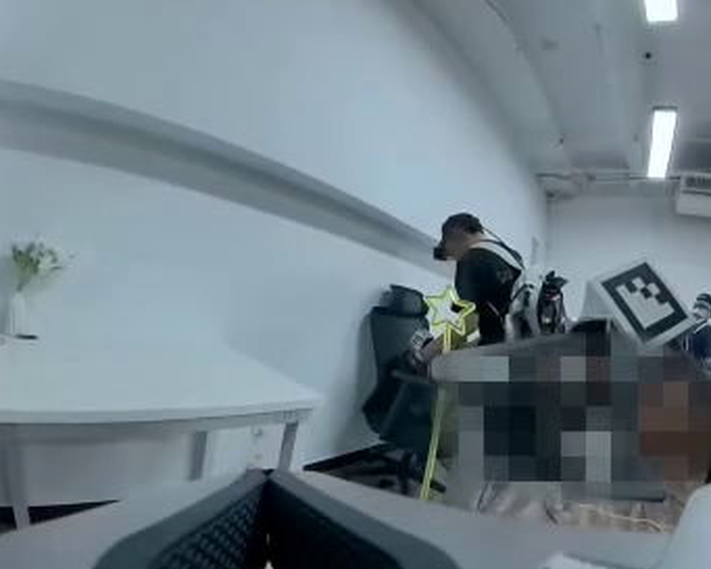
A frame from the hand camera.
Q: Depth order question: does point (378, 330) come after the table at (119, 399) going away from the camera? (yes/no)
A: Yes.
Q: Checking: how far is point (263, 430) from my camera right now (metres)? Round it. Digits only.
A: 1.30
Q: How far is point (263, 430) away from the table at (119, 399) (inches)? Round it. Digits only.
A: 39
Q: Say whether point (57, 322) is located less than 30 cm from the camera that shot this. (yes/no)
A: No.
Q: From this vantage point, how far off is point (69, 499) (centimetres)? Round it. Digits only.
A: 66
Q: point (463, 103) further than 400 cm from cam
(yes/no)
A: No.
